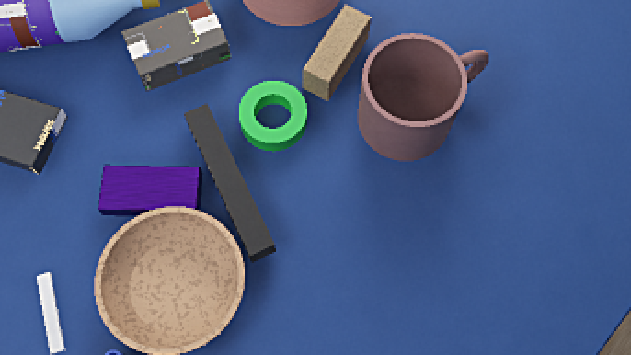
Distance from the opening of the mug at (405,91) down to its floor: 6.8 centimeters
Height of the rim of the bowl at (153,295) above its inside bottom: 2.5 centimeters
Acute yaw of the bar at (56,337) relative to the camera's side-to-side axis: 72°
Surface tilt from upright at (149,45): 90°
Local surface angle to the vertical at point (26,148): 89°
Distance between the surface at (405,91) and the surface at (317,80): 8.1 centimeters
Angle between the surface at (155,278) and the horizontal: 0°
